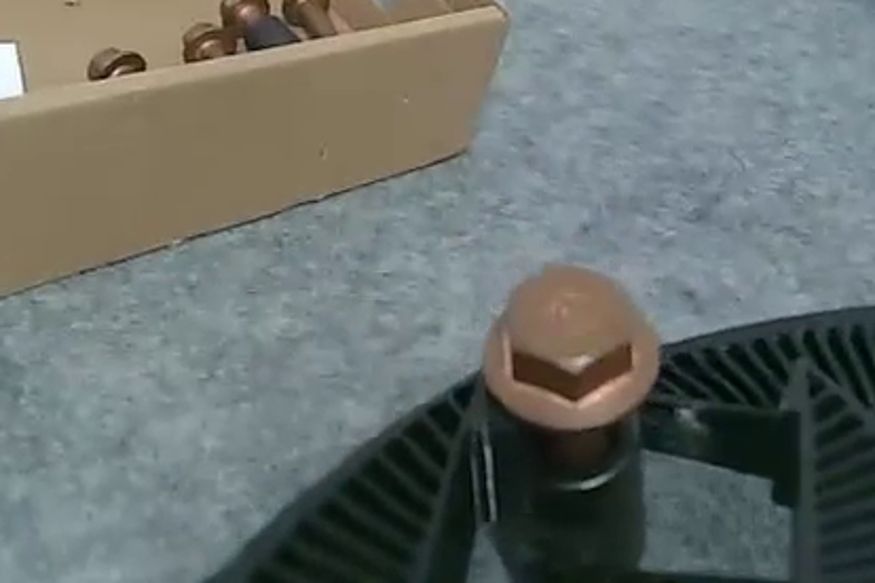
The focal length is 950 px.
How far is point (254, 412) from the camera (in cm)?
27.7
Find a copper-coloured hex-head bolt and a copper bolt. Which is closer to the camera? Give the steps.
Copper-coloured hex-head bolt: pixel (573, 351), depth ≈ 10.6 cm
Copper bolt: pixel (208, 39), depth ≈ 36.0 cm
Comparison: 10.6 < 36.0
Closer to the camera: copper-coloured hex-head bolt
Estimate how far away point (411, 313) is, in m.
0.320
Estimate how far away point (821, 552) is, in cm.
10.1
